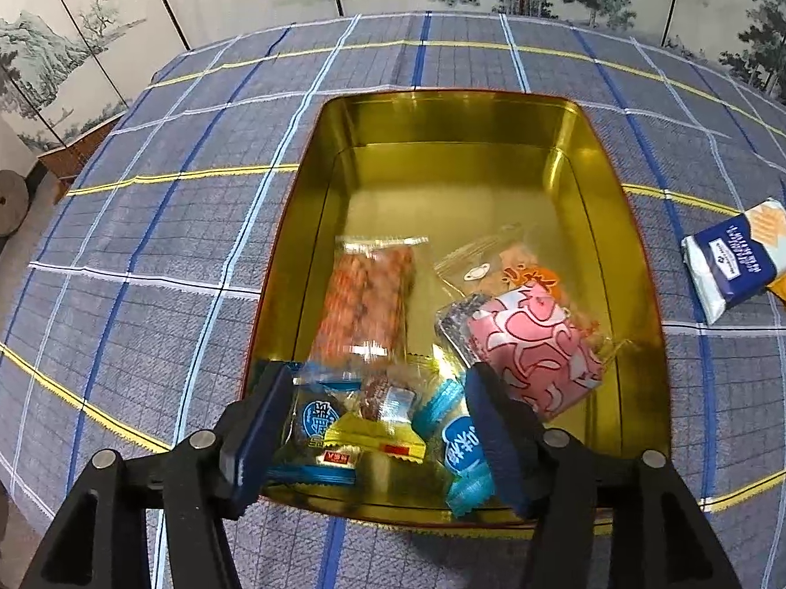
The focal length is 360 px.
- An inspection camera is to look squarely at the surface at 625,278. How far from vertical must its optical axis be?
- 88°
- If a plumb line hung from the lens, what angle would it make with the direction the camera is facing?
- 27°
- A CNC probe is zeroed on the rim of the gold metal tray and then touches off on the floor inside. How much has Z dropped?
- 4.5 cm
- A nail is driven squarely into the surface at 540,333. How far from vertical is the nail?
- 5°
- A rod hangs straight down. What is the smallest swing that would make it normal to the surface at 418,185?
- 1°
